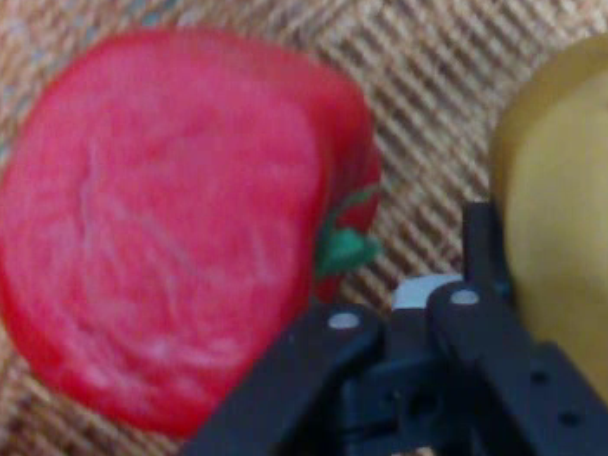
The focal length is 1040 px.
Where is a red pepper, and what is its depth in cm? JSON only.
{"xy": [194, 170], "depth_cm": 18.7}
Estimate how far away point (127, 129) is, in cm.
18.8
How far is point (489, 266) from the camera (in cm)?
16.5
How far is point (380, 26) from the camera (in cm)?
26.6
